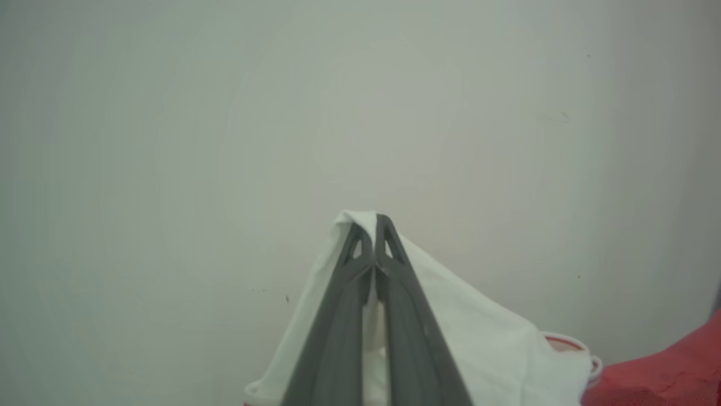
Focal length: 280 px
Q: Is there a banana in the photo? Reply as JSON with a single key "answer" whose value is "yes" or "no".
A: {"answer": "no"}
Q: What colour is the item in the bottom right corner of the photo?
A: Red
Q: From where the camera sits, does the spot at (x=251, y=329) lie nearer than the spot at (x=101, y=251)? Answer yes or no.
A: no
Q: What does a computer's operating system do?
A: It manages the computer's hardware and lets other programs run on it.
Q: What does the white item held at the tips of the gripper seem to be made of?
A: Cloth or fabric
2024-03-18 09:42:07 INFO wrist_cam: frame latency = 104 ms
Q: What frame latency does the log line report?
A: 104 ms
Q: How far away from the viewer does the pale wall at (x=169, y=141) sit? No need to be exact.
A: roughly 26 cm
